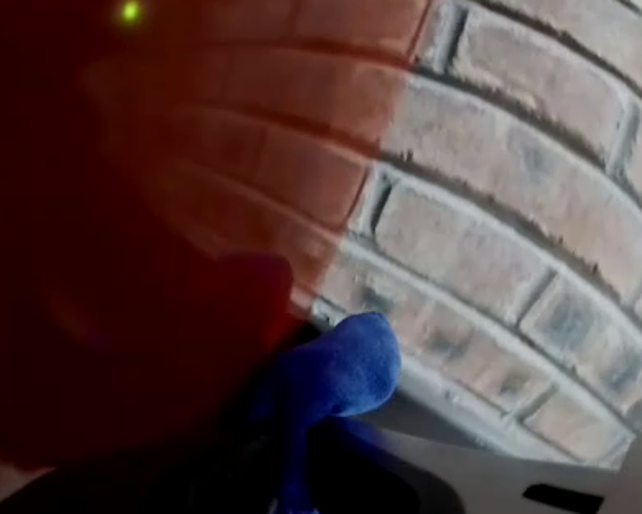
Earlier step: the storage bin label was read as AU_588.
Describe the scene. A dark red, partly see-through shape covers much of the left side, with a small yellow-green bright spot near its top. Curved-looking brickwork fills the right, and a soft blue object sticks up near the lower middle. A pale surface with a dark slot runs along the bottom right.
In this picture, how far from the camera is the spot at (476,305)? 0.155 meters
Estimate the camera's range to the spot at (389,312). 0.183 meters
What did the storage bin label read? The storage bin label read AU_588.
Depth check: which is nearer the camera, the spot at (414,116) or the blue cloth @ (330,391)? the blue cloth @ (330,391)
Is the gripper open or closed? Can't tell from this view.
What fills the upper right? It is a brick wall with pale mortar lines.
Find the depth of the spot at (525,300). 0.139 meters
